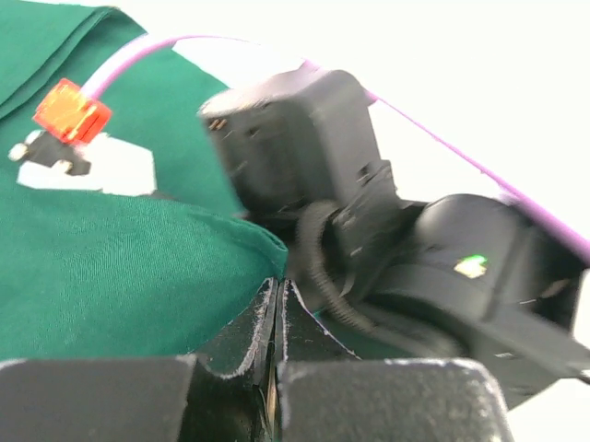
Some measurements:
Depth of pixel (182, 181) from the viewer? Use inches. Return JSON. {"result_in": 11.5}
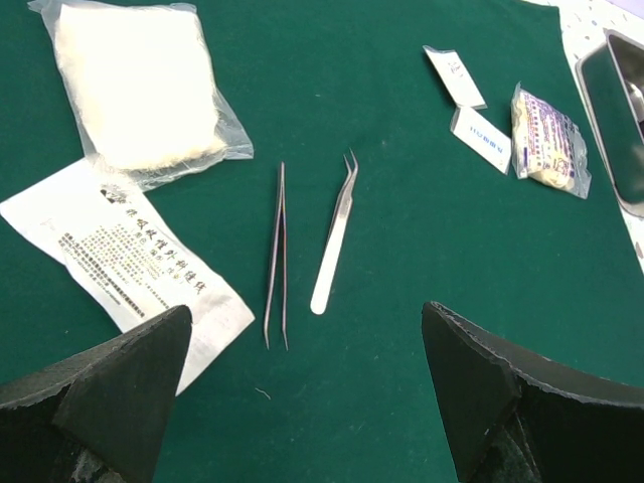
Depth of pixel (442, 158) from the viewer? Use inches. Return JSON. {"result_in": 13.2}
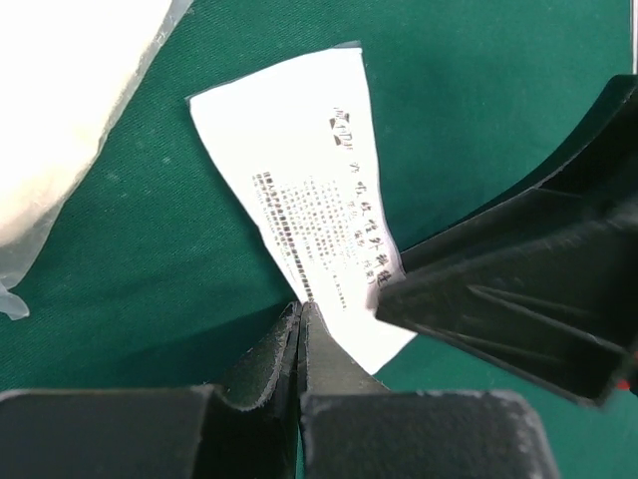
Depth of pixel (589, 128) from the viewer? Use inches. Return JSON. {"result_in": 5.5}
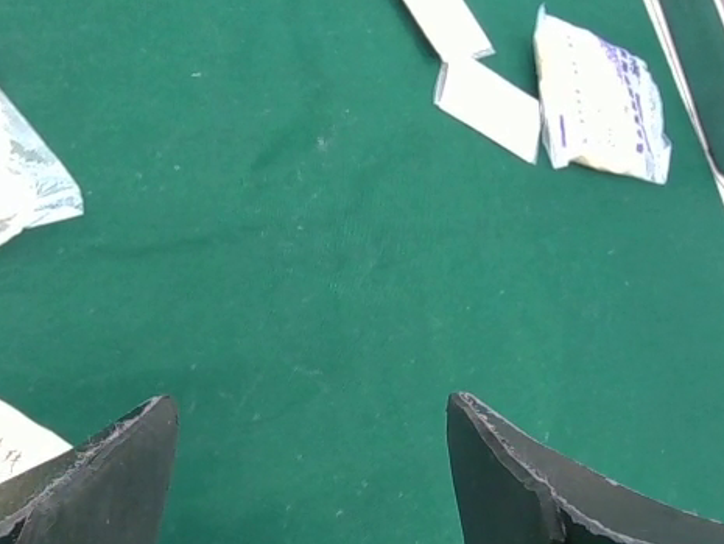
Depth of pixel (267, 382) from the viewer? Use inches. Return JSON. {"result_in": 9.4}
